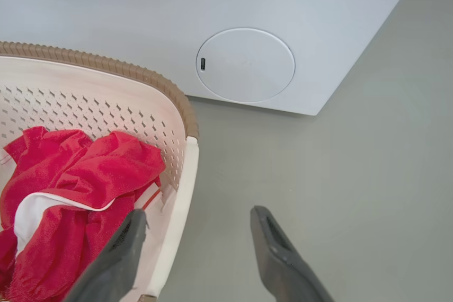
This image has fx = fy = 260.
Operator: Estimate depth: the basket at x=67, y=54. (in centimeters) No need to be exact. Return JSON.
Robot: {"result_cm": 23}
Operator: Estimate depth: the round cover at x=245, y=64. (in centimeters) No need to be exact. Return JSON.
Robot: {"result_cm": 28}
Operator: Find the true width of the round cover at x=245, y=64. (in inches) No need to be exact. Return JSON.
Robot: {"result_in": 4}
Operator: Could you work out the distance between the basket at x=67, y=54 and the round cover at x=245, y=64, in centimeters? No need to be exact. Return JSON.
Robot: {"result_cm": 18}
